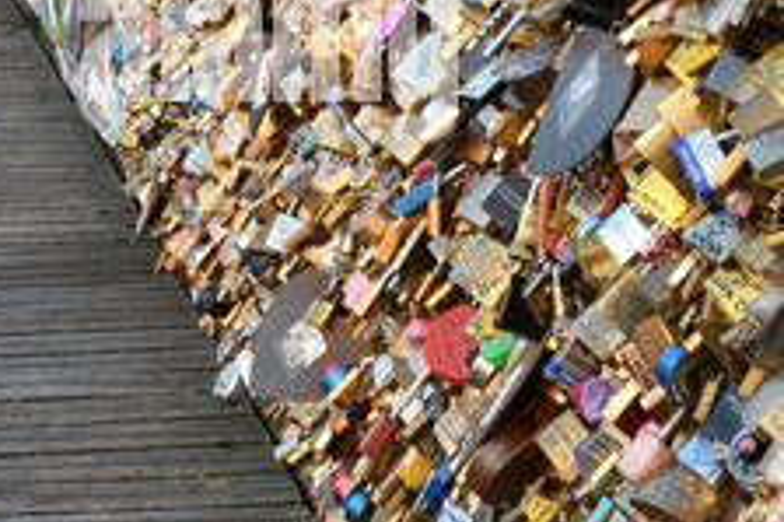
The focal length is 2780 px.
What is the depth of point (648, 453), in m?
3.69
